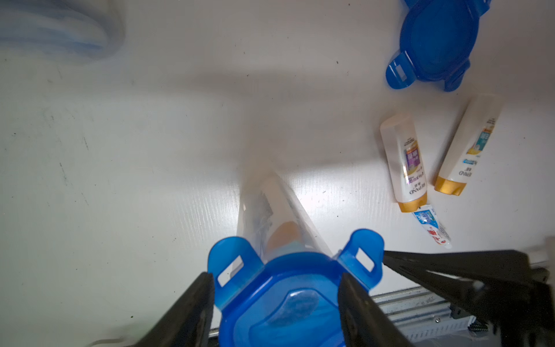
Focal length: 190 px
The forward offset of the toothpaste tube at pixel (x=432, y=228) from the gripper's fingertips along the approach axis is 6.0 in.
The move that takes the tool tip to the lid at pixel (x=288, y=294), in its own frame, is 0.2 in to the right, 0.3 in down and 0.0 in back.
The TCP must translate sideways to align with the toothpaste tube at pixel (x=432, y=228), by 8.8 in to the right.
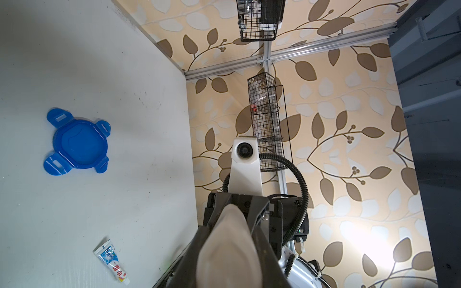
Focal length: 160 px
The forward offset of the blue lid at pixel (x=77, y=141) from the gripper's fingertips along the approach axis is 7.7 in.
The TCP must translate sideways to align with the blue lid at pixel (x=77, y=141), by 10.7 in to the left.
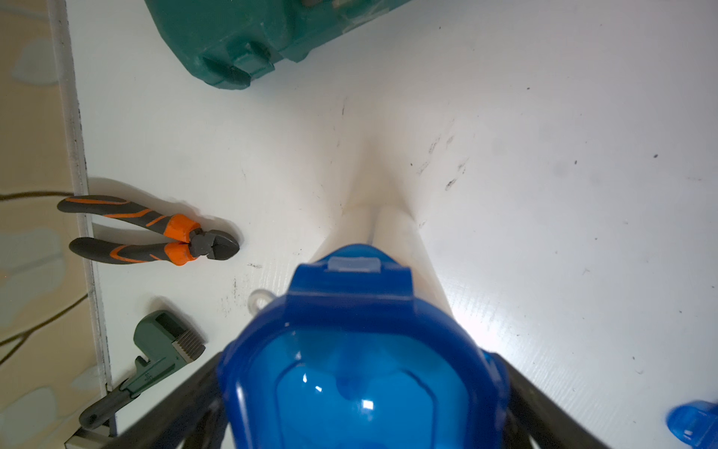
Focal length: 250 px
The forward offset of the wrench at pixel (x=163, y=338) from the gripper's fingertips along the approach axis is 4.3 in.
The TCP must translate sideways to align with the wrench at pixel (x=163, y=338), by 7.4 in to the left.
